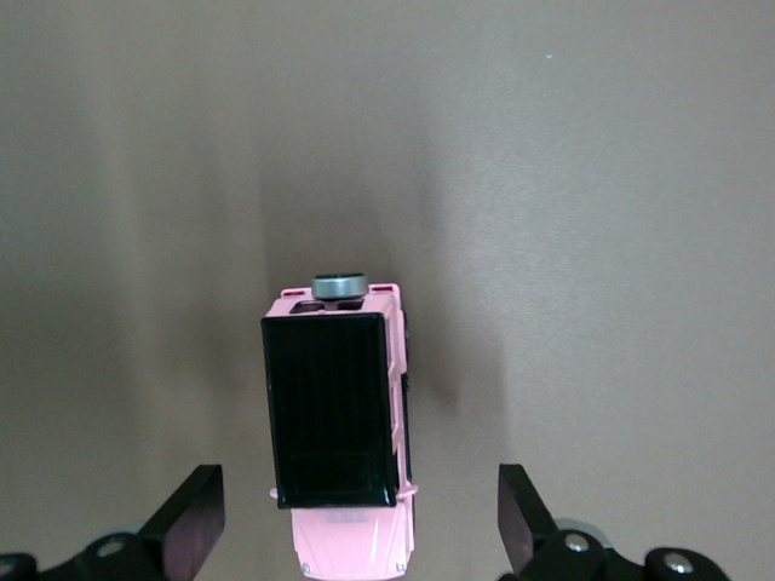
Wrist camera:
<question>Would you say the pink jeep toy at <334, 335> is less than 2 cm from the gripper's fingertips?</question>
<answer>No.</answer>
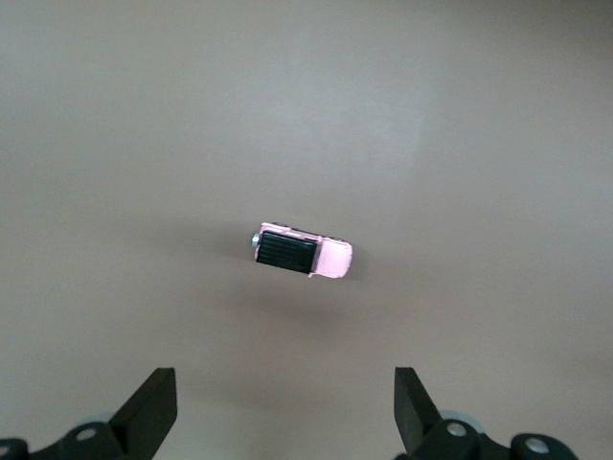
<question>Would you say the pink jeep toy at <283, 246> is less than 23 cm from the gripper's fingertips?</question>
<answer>No.</answer>
